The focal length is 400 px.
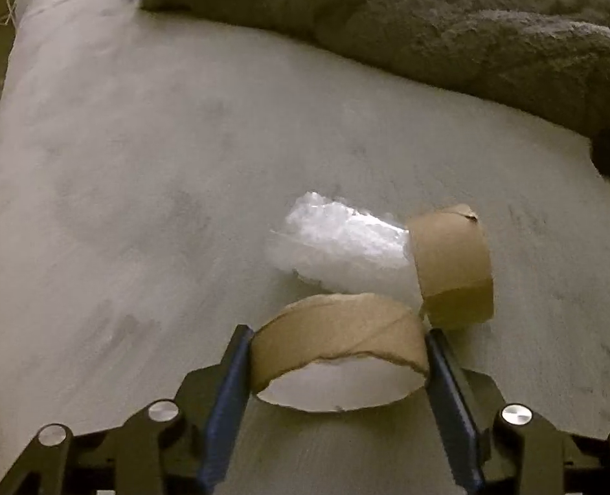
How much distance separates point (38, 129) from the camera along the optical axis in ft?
0.813

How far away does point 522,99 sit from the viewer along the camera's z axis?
227 millimetres

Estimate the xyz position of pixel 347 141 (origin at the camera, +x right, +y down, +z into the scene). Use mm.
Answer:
(23, -59, 216)

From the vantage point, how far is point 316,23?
0.280 metres

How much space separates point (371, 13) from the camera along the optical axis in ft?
0.818

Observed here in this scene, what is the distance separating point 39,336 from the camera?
0.491 feet

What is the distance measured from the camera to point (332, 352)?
0.090m

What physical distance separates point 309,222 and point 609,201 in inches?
7.48

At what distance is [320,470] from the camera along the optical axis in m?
0.116

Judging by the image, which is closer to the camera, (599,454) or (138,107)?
(599,454)

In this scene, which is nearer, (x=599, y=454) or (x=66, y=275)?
(x=599, y=454)

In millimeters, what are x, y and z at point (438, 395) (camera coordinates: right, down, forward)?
(33, 37, 91)

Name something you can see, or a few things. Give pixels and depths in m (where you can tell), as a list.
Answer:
- grey bed sheet (135, 195): 0.194 m
- thick grey blanket (471, 20): 0.231 m
- wide torn cardboard ring (336, 330)

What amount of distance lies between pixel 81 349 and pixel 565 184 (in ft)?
0.865

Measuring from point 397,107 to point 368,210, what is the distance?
94mm

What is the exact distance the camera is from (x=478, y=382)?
3.34 inches

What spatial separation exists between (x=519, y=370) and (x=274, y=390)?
0.096 metres
